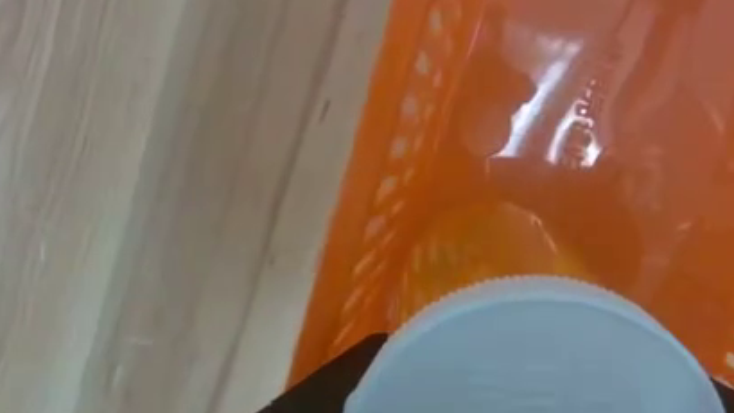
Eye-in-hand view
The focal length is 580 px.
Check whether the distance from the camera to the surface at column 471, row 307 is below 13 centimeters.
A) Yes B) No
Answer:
A
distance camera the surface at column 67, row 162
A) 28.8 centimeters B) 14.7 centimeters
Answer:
B
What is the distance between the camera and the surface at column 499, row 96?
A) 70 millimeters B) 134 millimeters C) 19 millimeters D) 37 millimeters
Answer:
B
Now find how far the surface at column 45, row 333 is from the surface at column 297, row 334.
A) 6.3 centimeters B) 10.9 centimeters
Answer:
A
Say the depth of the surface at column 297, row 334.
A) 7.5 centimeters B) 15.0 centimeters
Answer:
B
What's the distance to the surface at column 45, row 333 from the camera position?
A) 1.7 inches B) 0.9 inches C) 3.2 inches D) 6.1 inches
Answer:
D
